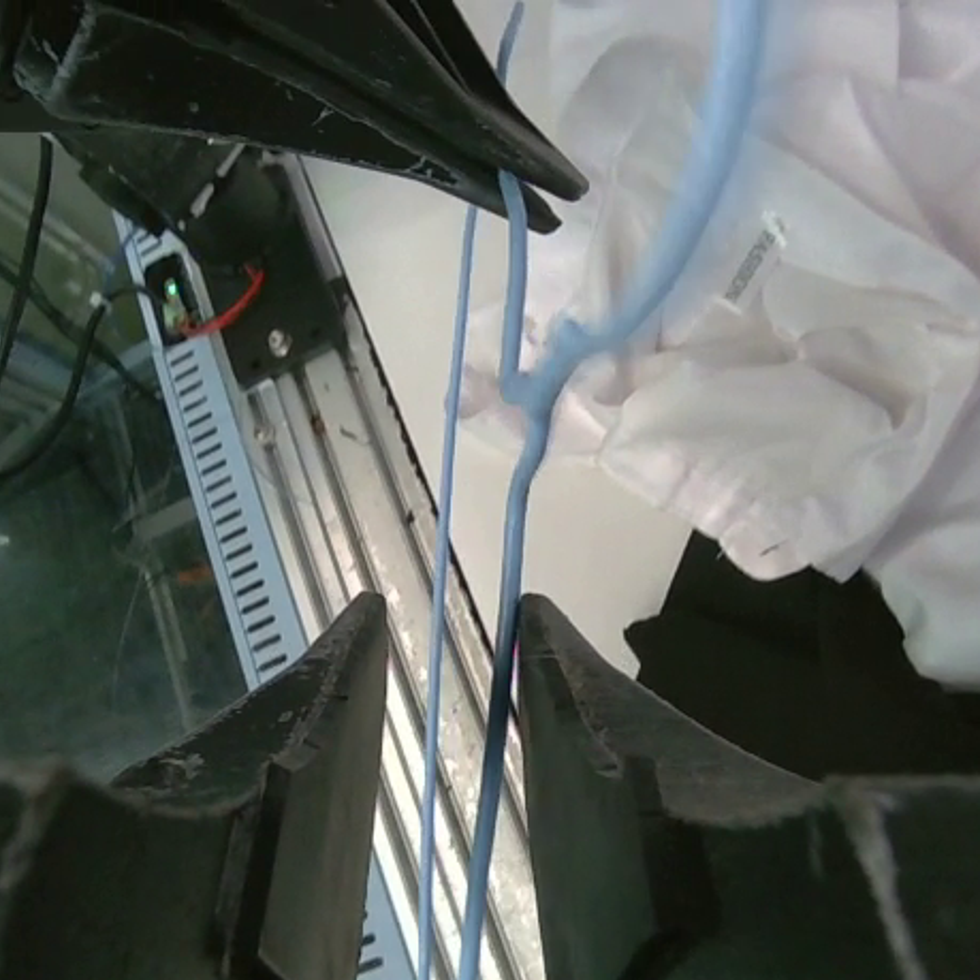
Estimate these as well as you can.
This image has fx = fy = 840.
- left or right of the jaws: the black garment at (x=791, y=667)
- right
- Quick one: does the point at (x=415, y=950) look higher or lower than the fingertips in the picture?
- lower
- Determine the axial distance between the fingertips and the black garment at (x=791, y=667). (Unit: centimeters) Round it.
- approximately 9 cm
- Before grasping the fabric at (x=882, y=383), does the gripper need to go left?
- nope
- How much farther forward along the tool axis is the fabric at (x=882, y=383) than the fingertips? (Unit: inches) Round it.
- approximately 6 in
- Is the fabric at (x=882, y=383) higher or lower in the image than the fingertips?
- higher
